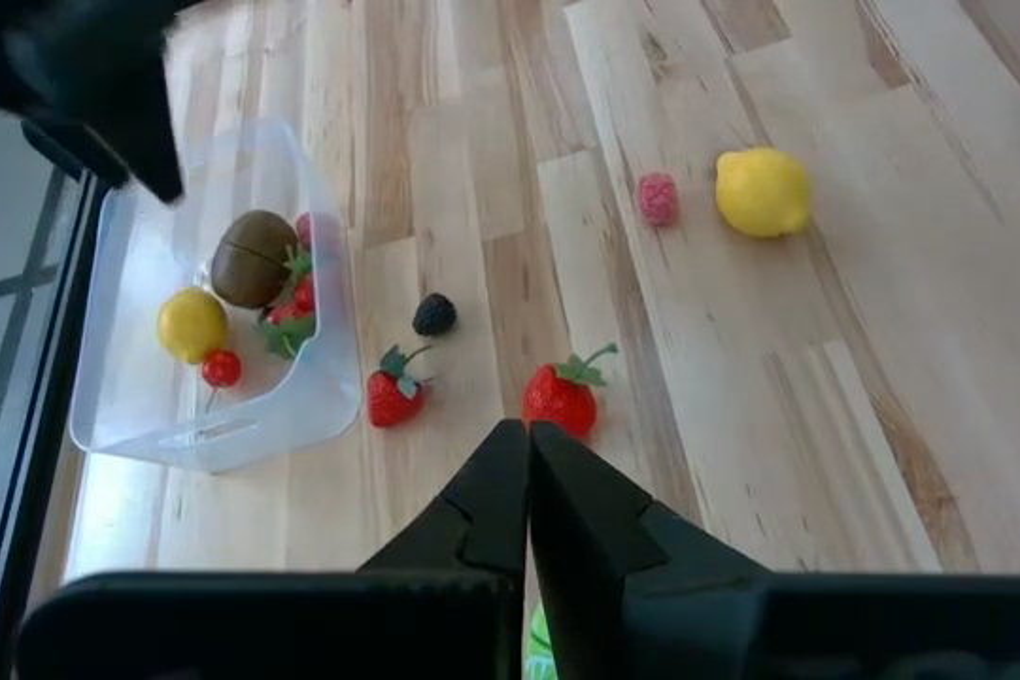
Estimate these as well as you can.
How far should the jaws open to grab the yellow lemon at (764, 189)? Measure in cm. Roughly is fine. 5 centimeters, roughly.
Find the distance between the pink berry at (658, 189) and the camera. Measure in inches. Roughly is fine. It's 13 inches away.
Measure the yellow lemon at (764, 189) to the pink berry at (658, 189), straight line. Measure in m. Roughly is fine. Roughly 0.06 meters in a straight line.
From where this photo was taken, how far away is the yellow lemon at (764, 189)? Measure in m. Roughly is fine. The yellow lemon at (764, 189) sits about 0.31 meters away.
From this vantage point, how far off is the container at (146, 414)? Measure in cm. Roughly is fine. About 40 centimeters from the camera.
